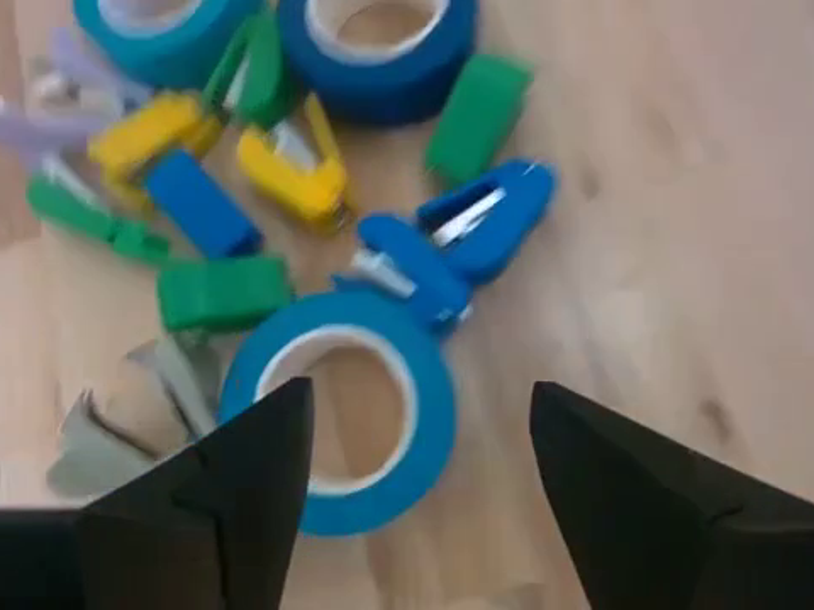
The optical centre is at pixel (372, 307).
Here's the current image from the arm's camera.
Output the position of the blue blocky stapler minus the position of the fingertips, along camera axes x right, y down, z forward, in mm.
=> [-62, -49, 57]
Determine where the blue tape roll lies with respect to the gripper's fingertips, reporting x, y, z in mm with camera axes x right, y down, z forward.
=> [-21, 12, 55]
